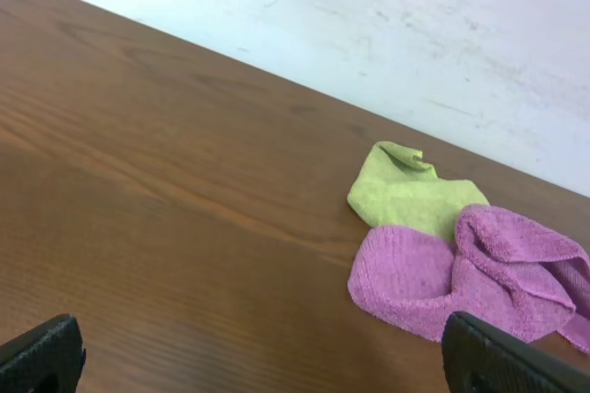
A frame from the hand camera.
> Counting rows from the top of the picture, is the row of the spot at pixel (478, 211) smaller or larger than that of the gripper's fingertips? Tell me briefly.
The row number is smaller for the spot at pixel (478, 211).
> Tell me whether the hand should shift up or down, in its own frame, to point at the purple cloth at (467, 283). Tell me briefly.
You'd move down.
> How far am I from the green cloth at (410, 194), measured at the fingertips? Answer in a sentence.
The green cloth at (410, 194) is located 0.337m from the end effector's fingertips.
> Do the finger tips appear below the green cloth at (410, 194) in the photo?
Yes.
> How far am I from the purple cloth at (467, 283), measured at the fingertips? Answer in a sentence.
The purple cloth at (467, 283) is located 0.270m from the end effector's fingertips.
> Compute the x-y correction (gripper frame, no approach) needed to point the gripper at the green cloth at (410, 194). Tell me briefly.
The gripper should go 0.158m to the right and 0.080m down.
